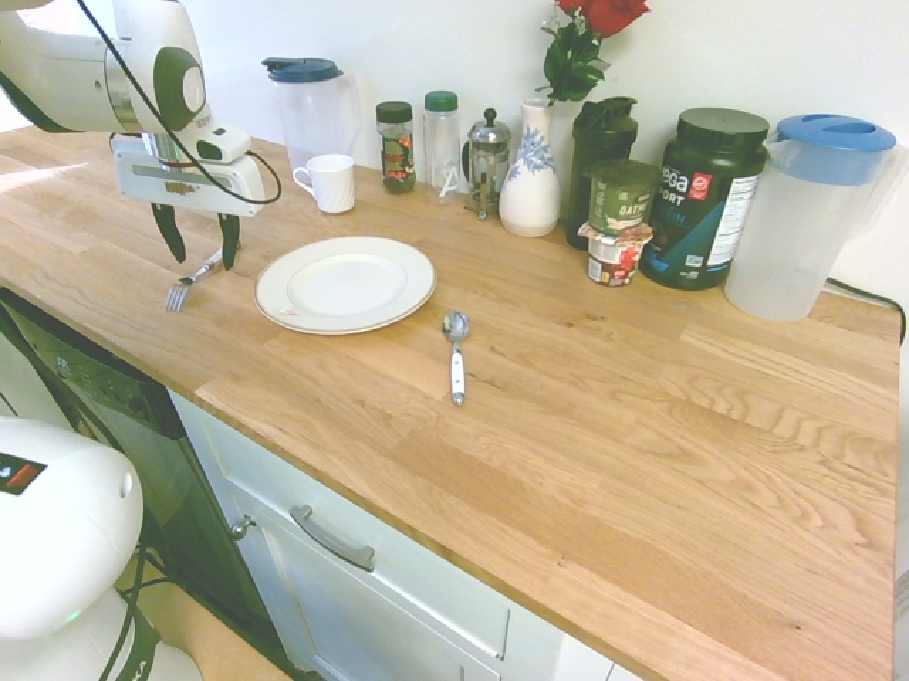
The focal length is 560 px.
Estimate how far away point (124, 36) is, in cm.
59.6
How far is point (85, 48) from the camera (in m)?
0.568
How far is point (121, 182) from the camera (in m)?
0.770
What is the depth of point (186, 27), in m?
0.653
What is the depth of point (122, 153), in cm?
74.4
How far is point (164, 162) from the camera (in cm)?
72.8
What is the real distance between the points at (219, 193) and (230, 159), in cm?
6.3
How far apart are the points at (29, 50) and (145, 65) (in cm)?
9.9
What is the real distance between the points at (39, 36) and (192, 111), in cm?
14.7
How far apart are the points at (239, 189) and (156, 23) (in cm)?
20.0
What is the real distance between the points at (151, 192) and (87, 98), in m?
0.204
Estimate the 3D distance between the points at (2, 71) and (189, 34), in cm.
20.2
